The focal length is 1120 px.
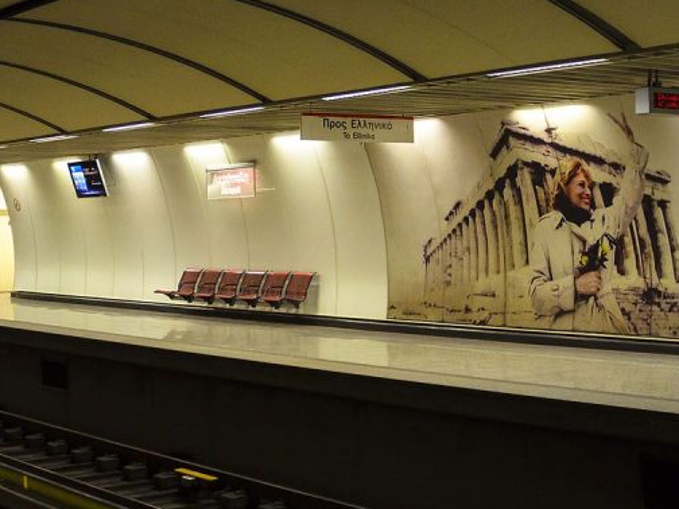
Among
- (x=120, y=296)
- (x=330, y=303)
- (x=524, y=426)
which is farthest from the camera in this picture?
(x=120, y=296)

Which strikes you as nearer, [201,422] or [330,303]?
[201,422]

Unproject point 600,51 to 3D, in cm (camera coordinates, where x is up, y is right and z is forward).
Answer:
(167, 214, 932)

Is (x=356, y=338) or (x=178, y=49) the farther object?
(x=356, y=338)

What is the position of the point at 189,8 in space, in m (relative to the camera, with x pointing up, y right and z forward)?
(2.29, -1.39, 10.22)

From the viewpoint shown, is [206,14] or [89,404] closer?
[206,14]

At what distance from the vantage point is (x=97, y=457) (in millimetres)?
11301

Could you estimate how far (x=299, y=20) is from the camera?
10.1 metres

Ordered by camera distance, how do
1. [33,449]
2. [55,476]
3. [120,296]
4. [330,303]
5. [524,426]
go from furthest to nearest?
1. [120,296]
2. [330,303]
3. [33,449]
4. [55,476]
5. [524,426]

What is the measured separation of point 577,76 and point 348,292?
6.41 metres

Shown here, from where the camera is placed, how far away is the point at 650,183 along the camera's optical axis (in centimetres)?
1225

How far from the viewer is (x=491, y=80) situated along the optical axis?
10817mm

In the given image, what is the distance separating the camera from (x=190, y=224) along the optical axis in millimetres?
18879

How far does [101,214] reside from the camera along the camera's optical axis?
20816 mm

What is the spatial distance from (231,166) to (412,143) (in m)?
3.92

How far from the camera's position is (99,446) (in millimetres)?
11592

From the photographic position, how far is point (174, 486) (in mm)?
10145

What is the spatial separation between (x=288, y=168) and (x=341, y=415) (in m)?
7.47

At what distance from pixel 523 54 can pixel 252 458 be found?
14.5 feet

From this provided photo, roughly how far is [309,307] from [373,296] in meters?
1.36

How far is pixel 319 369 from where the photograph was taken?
939 cm

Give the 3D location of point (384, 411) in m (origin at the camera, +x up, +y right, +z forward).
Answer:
(-1.26, 0.35, 9.19)

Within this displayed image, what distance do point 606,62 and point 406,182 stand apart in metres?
5.52
